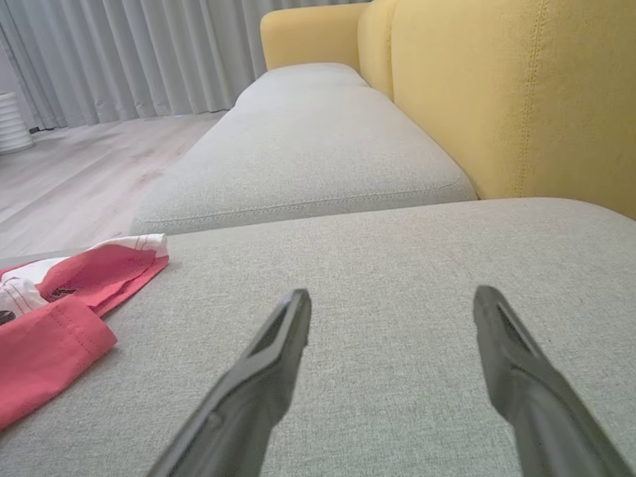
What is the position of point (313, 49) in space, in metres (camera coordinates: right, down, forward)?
(-0.021, -1.189, 2.665)

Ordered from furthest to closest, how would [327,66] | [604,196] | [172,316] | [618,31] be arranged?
1. [327,66]
2. [604,196]
3. [618,31]
4. [172,316]

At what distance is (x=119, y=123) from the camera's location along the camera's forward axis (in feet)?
11.956

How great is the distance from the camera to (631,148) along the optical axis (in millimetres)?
529

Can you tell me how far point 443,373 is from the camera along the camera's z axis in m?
0.221

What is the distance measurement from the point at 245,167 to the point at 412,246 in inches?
16.89

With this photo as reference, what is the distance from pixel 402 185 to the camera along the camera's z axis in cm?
62.1

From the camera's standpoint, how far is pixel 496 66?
580mm

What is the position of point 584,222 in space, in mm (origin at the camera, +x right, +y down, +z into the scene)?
(273, -18, 380)

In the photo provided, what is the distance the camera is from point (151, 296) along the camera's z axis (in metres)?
0.335

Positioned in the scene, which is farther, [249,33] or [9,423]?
[249,33]

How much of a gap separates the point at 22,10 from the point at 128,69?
80.5 cm

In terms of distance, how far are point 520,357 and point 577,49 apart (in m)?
0.570

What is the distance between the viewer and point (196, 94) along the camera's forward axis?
361.9cm

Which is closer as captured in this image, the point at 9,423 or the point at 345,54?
the point at 9,423

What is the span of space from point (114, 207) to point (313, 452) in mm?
1765

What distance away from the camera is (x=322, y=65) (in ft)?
8.192

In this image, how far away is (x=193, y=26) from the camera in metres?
3.414

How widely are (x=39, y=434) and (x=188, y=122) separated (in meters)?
3.337

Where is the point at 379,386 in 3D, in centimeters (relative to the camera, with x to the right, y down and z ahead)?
(3.4, 8.4, 22.1)

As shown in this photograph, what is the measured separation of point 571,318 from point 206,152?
0.741 meters

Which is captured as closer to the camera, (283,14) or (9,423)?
(9,423)

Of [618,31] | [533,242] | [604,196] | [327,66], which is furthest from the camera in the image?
[327,66]
